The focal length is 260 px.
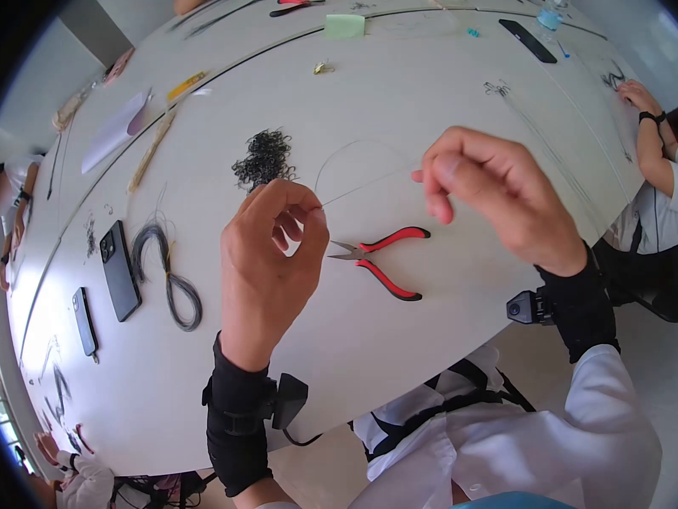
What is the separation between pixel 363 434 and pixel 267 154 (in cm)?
51.7

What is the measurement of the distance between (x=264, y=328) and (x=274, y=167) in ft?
0.746

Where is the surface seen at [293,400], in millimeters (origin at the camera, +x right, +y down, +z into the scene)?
(-47, 139, 220)

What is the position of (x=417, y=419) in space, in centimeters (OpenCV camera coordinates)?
(12.5, 27.2, 35.1)

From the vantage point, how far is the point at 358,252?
298mm

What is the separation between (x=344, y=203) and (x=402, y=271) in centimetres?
10.6

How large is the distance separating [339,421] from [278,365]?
0.359ft

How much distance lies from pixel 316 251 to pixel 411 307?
158 mm

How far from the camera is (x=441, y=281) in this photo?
29.2 cm

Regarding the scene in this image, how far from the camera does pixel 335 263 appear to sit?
0.999 ft

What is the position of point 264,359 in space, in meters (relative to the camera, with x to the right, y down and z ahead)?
(-0.057, 0.077, 0.178)

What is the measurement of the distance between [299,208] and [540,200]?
17.7cm

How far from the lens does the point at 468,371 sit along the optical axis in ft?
1.329

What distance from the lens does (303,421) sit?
29.1 centimetres

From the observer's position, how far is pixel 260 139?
0.331 meters

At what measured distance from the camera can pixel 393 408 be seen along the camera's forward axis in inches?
16.15

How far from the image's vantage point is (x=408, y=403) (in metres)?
0.400

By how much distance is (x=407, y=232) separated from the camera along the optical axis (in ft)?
0.971
